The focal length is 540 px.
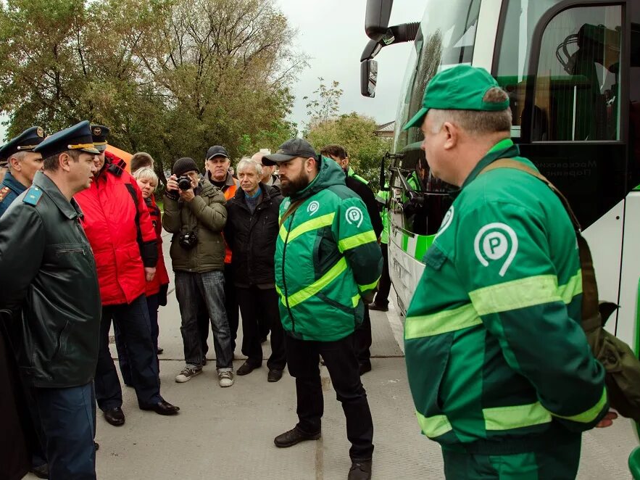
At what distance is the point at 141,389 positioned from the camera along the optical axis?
4138mm

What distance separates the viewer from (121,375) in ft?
16.4

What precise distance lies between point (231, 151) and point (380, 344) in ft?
79.0

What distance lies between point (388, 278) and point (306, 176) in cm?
353

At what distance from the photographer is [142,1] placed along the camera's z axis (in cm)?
2718

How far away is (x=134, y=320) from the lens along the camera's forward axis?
4.00 meters

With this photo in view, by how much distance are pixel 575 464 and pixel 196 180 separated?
3.66 meters

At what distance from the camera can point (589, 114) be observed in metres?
3.16

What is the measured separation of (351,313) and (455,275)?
1.63 metres

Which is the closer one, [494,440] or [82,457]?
[494,440]

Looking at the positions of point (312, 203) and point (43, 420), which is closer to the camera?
point (43, 420)

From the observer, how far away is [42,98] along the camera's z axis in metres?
25.3

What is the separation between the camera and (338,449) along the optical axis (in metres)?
3.54

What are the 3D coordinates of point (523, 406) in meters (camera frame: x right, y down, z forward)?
(0.55, 0.45, 1.50)

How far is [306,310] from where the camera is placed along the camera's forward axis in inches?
121

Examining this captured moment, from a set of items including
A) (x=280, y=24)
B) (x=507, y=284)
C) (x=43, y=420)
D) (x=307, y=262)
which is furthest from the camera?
(x=280, y=24)

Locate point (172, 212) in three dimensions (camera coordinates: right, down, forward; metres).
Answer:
(-1.26, -0.24, 4.63)

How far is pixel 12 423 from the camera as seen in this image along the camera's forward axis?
2.00 m

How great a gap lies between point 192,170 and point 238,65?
28.0m

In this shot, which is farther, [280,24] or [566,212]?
[280,24]

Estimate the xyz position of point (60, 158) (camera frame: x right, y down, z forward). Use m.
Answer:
(-1.28, -0.40, 2.64)

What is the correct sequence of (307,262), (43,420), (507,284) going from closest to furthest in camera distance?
1. (507,284)
2. (43,420)
3. (307,262)

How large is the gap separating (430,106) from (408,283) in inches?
102
